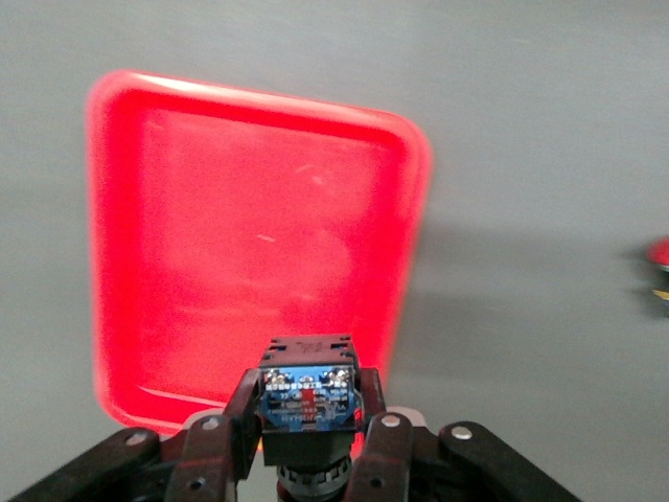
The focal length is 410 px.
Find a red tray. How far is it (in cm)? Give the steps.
Position in the image: (256, 214)
Edge pixels: (92, 242), (401, 293)
Size in pixels = sqrt((401 - 92)**2 + (293 - 242)**2) = 313 px
Real size ~ 27.2 cm
Depth = focal length * real size / size in pixels = 410 * 27.2 / 313 = 35.6 cm
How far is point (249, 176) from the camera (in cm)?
34.4
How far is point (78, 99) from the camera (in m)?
0.334
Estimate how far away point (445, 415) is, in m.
0.411
